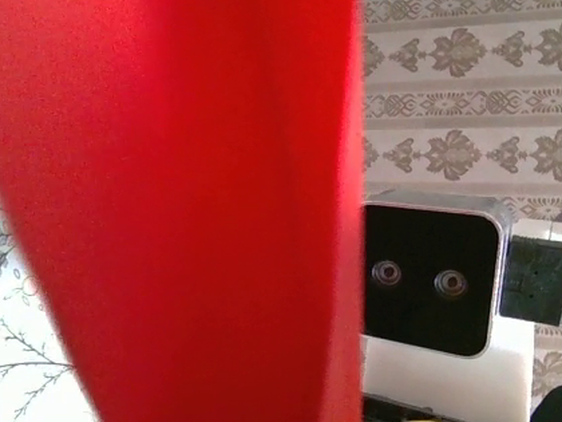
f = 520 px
Does point x=495, y=273 lie farther from the camera than point x=399, y=137? (Y/N)
N
Tell me the distance from the viewpoint to point x=368, y=245. (in cm)
15 cm
checking depth order, point x=388, y=407 or point x=35, y=312 nearer the camera?
point x=388, y=407
Could you estimate how far point x=410, y=221 is from the camera (cm)?
14 cm
Looking at this photo, what's the depth of point x=47, y=328 (cm)?
23 cm
